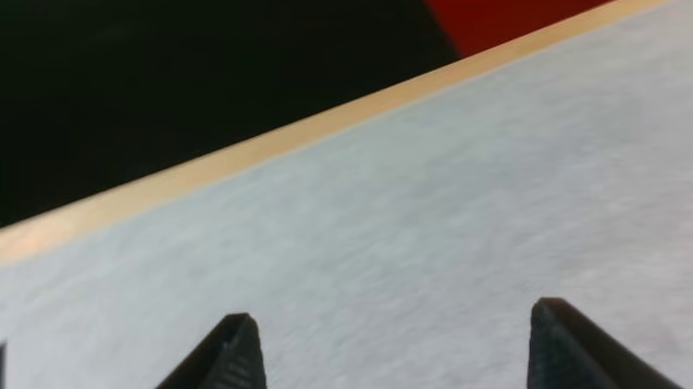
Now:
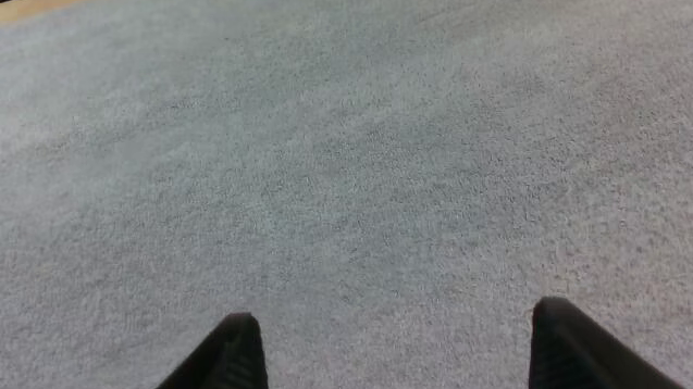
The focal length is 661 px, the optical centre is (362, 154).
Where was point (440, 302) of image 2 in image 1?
out of view
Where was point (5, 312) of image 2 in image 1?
out of view
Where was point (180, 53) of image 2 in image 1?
[264, 290]
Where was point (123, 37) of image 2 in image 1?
[200, 266]
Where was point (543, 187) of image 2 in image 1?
out of view
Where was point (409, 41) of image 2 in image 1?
[511, 276]
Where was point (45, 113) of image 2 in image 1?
[131, 378]
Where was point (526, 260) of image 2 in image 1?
out of view
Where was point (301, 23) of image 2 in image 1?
[388, 246]
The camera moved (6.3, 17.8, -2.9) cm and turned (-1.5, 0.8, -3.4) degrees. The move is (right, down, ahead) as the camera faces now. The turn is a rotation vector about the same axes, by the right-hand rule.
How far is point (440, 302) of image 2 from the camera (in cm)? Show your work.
Same point in image 1: out of view, so can't triangulate
Depth ≈ 36.8 cm
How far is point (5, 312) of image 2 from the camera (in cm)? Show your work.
Same point in image 1: out of view, so can't triangulate
Depth ≈ 40.0 cm
